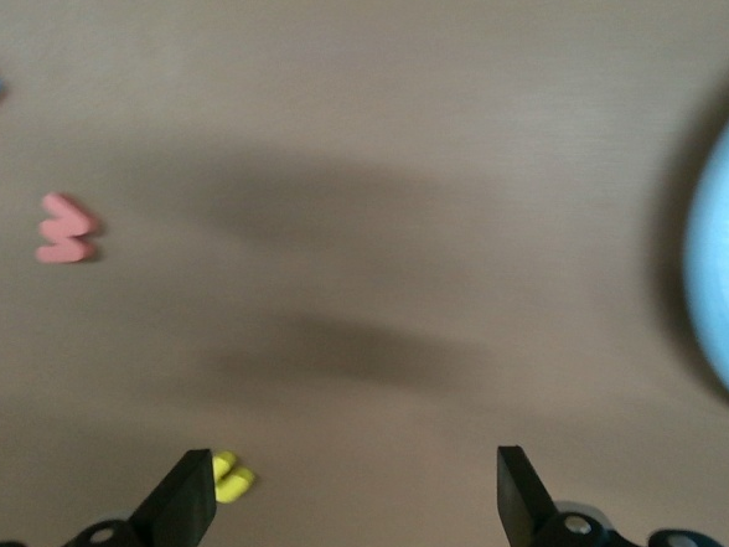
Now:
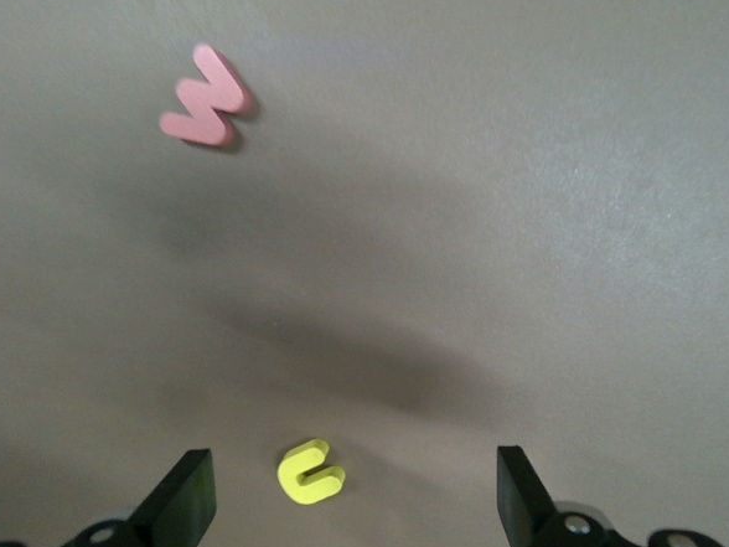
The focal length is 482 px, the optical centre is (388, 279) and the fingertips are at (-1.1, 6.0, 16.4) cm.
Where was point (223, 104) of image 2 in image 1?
[74, 232]
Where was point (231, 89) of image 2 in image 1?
[77, 220]
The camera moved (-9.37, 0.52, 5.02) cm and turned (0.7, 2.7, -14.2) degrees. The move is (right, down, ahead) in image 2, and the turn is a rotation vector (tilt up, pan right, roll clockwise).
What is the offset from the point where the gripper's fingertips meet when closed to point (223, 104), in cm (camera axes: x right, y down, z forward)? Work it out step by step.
Match in image 1: (74, 232)
Lens distortion: small
Without the rotation = (74, 232) rotated by (-0.7, -2.7, 14.2) degrees = (63, 156)
Shift in x = 63 - 223 = -160 px
Pixels from centre = 63 - 388 = -325 px
Depth = (focal length * move right - pixels from centre * move ahead) / shift = (482 * (-9.37) - (-325) * 5.02) / (-160) = (-4516.34 - (-1631.5)) / (-160) = -2884.84 / (-160) = 18.0 cm
Right of the camera = (x - centre x) * depth / focal length = (223 - 388) * 18.0 / 482 = -6.2 cm
Down from the camera = (y - centre y) * depth / focal length = (104 - 279) * 18.0 / 482 = -6.5 cm
From the fingertips = (right, down, depth) - fingertips = (-6.2, -6.5, 18.0) - (-1.1, 6.0, 16.4) = (-5.1, -12.5, 1.6) cm
Would closing now pinch that exact spot? no
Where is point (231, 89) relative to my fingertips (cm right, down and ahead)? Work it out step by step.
Match in image 1: (77, 220)
Lens distortion: small
Without the rotation = (77, 220) rotated by (-0.7, -2.7, 14.2) degrees = (69, 145)
Shift in x = 69 - 231 = -162 px
Pixels from centre = 69 - 388 = -319 px
Depth = (focal length * move right - pixels from centre * move ahead) / shift = (482 * (-9.37) - (-319) * 5.02) / (-162) = (-4516.34 - (-1601.38)) / (-162) = -2914.96 / (-162) = 18.0 cm
Right of the camera = (x - centre x) * depth / focal length = (231 - 388) * 18.0 / 482 = -5.9 cm
Down from the camera = (y - centre y) * depth / focal length = (89 - 279) * 18.0 / 482 = -7.1 cm
From the fingertips = (right, down, depth) - fingertips = (-5.9, -7.1, 18.0) - (-1.1, 6.0, 16.4) = (-4.8, -13.1, 1.6) cm
Would closing now pinch that exact spot? no
